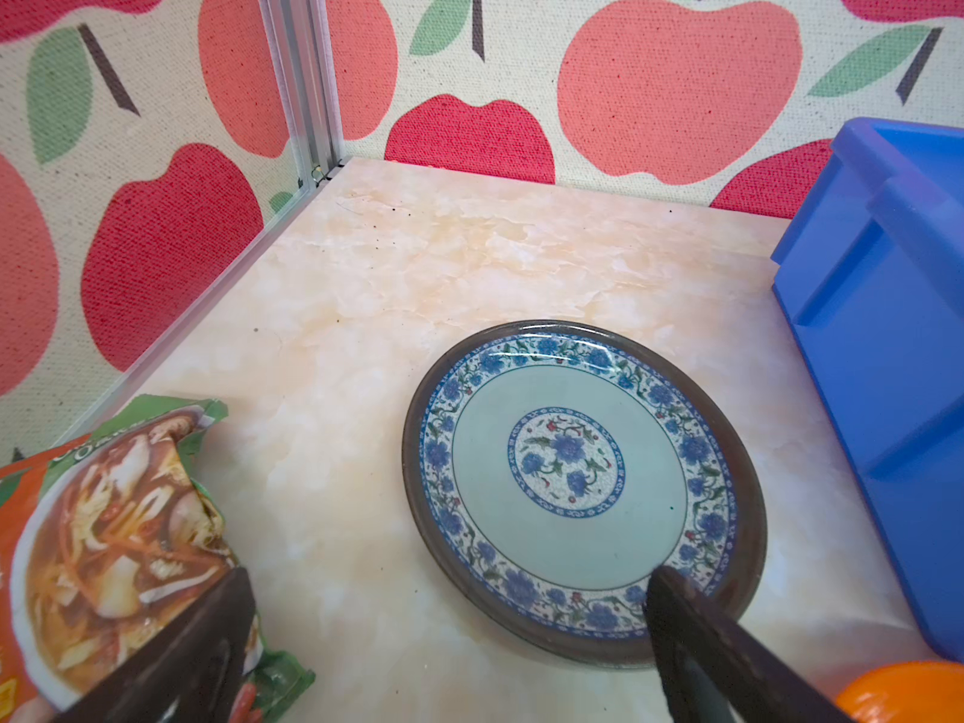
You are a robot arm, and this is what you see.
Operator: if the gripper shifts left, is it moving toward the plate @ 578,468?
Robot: no
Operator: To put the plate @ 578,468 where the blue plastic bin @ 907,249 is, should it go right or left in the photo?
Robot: right
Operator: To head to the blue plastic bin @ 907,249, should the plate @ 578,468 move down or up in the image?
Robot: up
